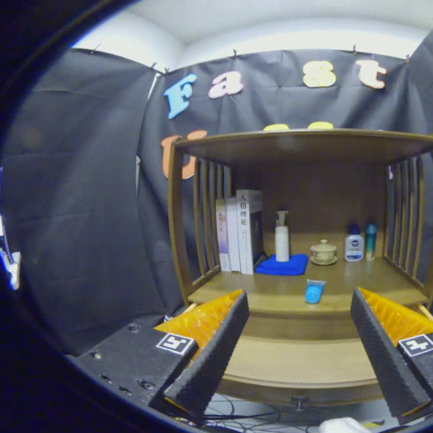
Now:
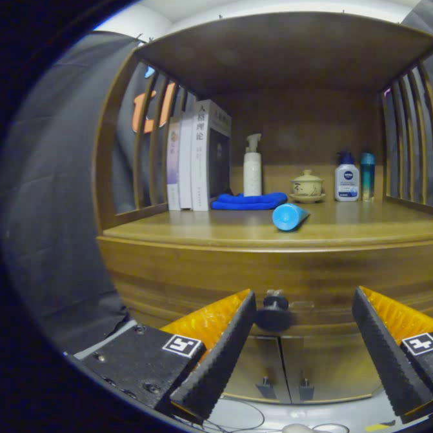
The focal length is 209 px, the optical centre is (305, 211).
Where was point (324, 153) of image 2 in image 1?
[338, 223]
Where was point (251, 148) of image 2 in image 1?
[281, 222]
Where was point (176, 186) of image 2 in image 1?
[227, 255]
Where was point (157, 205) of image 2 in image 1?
[213, 269]
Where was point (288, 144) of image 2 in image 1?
[309, 213]
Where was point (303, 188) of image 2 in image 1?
[321, 256]
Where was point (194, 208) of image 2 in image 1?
[242, 272]
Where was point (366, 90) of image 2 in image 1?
[374, 164]
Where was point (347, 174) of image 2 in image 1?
[354, 242]
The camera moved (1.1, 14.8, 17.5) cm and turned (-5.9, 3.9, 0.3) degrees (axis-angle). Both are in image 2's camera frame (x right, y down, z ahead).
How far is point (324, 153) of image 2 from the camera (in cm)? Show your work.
In image 1: (338, 223)
Lens distortion: too large to triangulate
Estimated depth ~ 52.4 cm
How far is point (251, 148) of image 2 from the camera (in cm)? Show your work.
In image 1: (281, 222)
Lens distortion: too large to triangulate
Estimated depth ~ 48.9 cm
